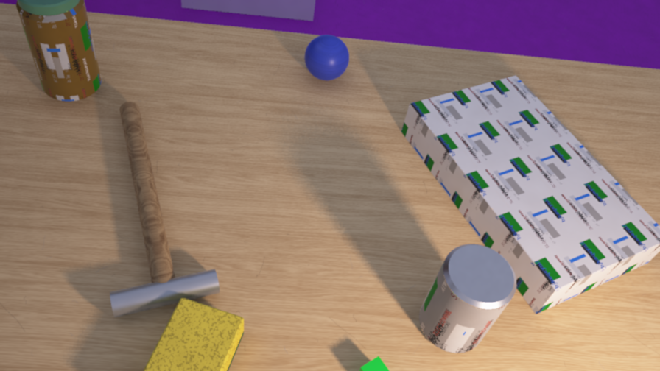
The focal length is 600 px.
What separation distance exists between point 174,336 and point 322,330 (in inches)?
6.17

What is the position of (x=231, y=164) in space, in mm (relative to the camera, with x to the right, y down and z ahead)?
(-128, -27, 787)

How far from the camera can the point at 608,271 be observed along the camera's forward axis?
70.0 cm

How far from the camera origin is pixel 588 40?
251.2 centimetres

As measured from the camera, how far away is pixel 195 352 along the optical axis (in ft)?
1.92

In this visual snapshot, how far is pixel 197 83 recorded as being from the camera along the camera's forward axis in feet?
2.87

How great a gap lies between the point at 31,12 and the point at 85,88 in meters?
0.13

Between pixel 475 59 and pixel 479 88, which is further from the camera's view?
pixel 475 59

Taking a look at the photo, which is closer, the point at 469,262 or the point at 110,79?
the point at 469,262

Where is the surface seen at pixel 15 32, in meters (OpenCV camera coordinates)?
(-0.468, -0.229, 0.898)

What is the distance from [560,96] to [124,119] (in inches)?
26.04

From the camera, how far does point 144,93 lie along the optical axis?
0.85 m

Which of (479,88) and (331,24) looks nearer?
(479,88)

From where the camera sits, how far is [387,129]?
86.3 cm

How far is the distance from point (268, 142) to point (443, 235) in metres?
0.27

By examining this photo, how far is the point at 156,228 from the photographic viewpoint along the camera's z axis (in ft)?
2.23

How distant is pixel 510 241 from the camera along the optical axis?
2.309 ft
